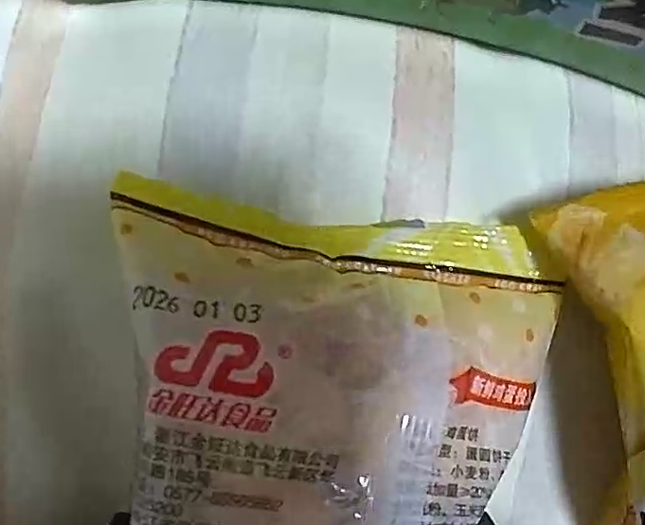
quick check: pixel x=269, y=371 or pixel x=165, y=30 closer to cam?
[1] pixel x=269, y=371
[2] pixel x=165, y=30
[1]
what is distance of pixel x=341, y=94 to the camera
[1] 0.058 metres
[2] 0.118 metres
[2]
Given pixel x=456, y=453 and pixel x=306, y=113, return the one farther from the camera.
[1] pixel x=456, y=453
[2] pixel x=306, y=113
[2]
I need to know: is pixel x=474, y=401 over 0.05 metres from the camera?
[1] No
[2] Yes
[2]
